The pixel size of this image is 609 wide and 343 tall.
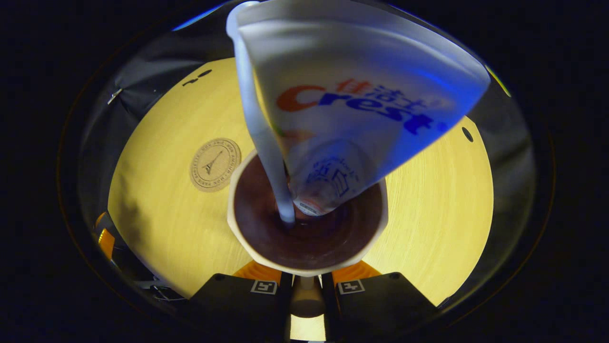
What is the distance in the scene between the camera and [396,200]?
17.4 cm

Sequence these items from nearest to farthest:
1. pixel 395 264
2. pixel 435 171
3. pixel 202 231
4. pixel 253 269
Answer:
pixel 253 269
pixel 395 264
pixel 202 231
pixel 435 171

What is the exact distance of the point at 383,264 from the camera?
5.76 inches

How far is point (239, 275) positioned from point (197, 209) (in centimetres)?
15.1

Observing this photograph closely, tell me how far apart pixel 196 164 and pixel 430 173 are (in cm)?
37.3

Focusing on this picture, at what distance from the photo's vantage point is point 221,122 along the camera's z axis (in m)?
0.222

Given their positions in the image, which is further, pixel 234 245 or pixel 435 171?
pixel 435 171

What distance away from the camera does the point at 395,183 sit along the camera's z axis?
0.597 feet

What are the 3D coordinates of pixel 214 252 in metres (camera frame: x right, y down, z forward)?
(-0.121, 0.115, 0.155)

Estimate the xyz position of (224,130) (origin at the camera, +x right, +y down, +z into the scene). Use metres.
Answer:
(-0.130, -0.085, 0.216)

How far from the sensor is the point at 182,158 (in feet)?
0.664

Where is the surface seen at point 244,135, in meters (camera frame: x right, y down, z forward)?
(-0.091, -0.069, 0.211)

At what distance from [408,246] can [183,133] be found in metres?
0.437

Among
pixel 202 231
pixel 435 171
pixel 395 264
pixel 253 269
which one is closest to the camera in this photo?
pixel 253 269

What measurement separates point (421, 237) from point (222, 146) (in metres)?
0.330

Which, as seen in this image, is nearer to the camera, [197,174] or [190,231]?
[190,231]

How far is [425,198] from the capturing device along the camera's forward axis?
173 millimetres

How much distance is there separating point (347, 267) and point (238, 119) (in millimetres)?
264

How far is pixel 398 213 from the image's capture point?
16.8cm

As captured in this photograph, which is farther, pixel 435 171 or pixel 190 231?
pixel 435 171

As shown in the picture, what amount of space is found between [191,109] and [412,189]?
0.455 metres

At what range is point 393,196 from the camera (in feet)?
0.579

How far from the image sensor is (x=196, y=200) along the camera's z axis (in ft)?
0.586
